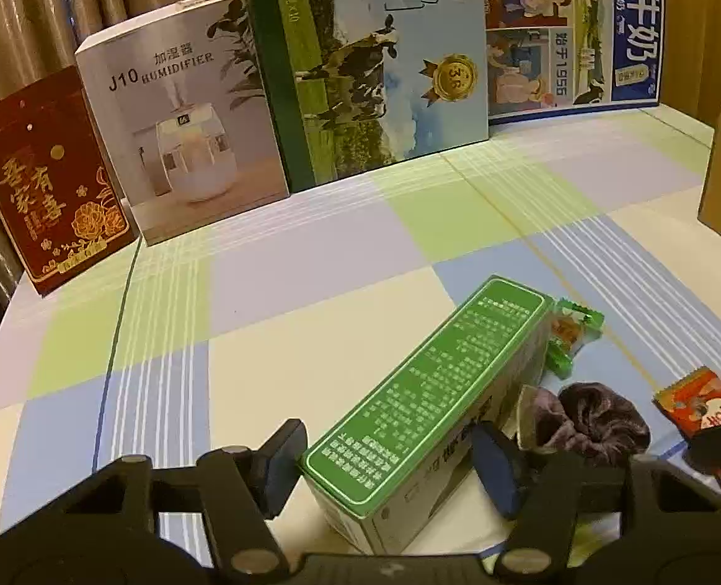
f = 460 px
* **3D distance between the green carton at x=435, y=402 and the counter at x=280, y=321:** 0.148 m
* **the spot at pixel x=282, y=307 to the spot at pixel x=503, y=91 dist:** 0.340 m
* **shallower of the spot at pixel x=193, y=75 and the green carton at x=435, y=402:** The green carton at x=435, y=402
